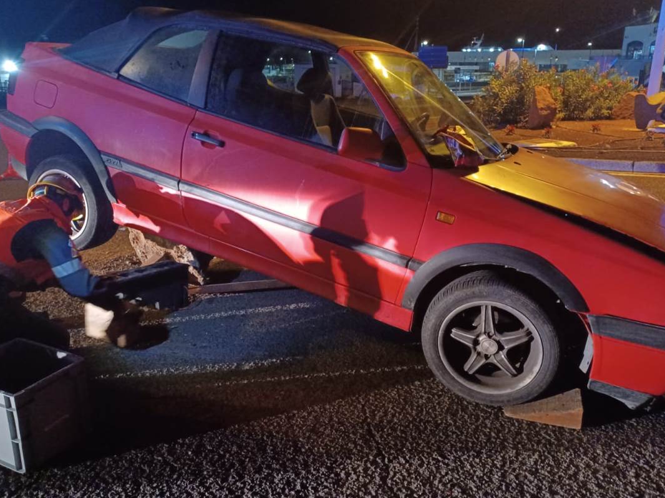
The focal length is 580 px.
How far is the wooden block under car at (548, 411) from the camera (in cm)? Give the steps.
Opposite edges: (504, 413), (581, 393)
Physical size ≈ 39.3 cm
Size in the image = √((581 − 504)² + (413 − 393)²) = 80 px
Depth = focal length × physical size / size in the image = 580 × 39.3 / 80 = 284.9 cm
